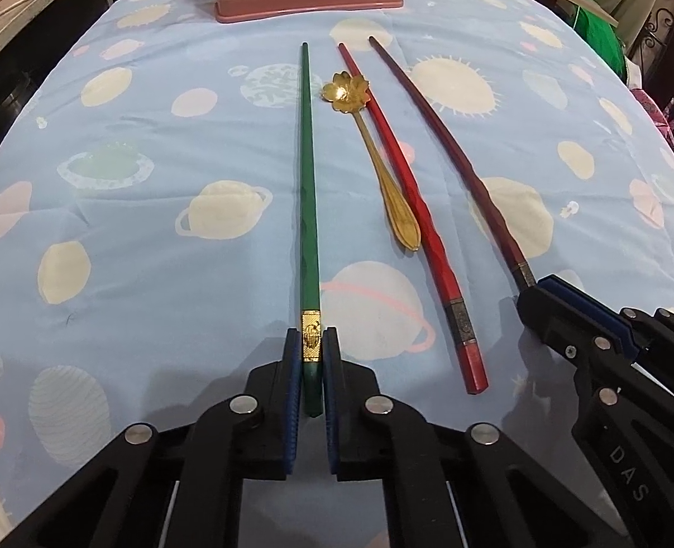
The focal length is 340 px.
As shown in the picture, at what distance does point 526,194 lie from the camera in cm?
17.2

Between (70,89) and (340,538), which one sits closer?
(340,538)

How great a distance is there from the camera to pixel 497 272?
15.0cm

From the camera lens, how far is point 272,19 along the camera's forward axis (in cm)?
23.0

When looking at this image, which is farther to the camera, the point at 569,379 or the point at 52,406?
the point at 569,379

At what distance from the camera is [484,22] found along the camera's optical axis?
268 mm

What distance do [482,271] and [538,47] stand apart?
30.2 centimetres

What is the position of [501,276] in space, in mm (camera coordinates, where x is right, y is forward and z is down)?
(78, 150, 2)

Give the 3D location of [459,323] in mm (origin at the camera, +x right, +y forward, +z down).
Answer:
(51, 136, 21)

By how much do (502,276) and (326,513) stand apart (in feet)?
0.42

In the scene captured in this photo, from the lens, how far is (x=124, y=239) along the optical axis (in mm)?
140

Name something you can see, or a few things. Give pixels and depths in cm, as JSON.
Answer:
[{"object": "green chopstick", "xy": [308, 177], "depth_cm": 16.1}]

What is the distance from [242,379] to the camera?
123 millimetres

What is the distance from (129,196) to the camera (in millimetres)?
150

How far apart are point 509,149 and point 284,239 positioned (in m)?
0.15

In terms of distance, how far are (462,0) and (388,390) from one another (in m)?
0.42

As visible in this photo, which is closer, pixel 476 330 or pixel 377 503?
pixel 377 503

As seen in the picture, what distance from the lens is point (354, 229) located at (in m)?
0.15
